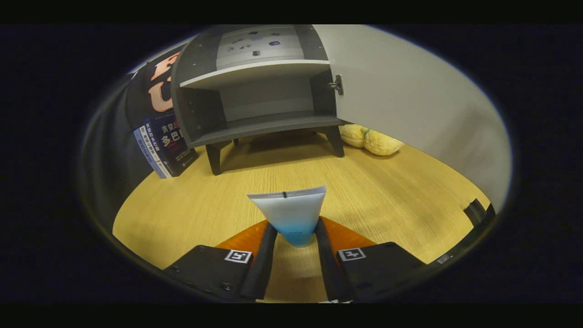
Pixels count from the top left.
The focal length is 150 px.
Input: how far away is pixel (x=217, y=259) from the camera in this shot
Use millimeters. Just the number.
Output: 64
Input: Can you measure pixel (x=326, y=204) to pixel (x=347, y=233), in millimeters? Just the number.
Output: 156
Input: Who is nearer to the camera, pixel (x=347, y=233) or pixel (x=385, y=79)?
Output: pixel (x=347, y=233)
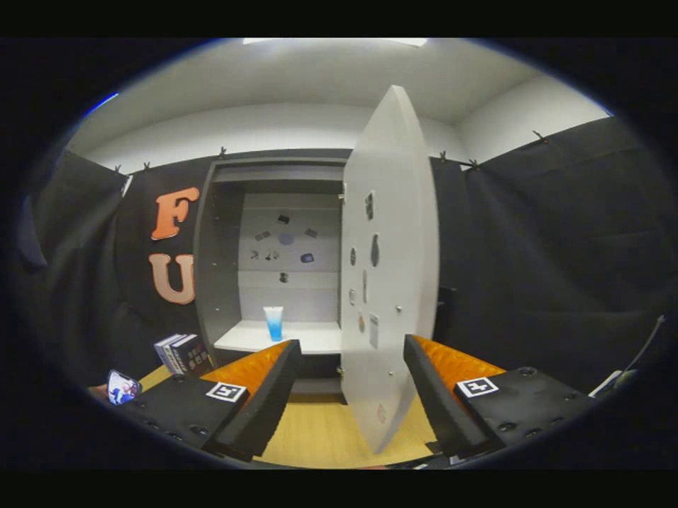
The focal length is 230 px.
Input: how far away is the white shelf seen at (x=310, y=340) from the camera in this shot
Use millimeters. Just the number.
Output: 675
Input: Can you measure the white shelf seen at (x=310, y=340) to pixel (x=319, y=334), in millimeters? Just the number.
Output: 62
Input: Who is nearer to the camera, pixel (x=334, y=238) or pixel (x=490, y=413)?
Output: pixel (x=490, y=413)
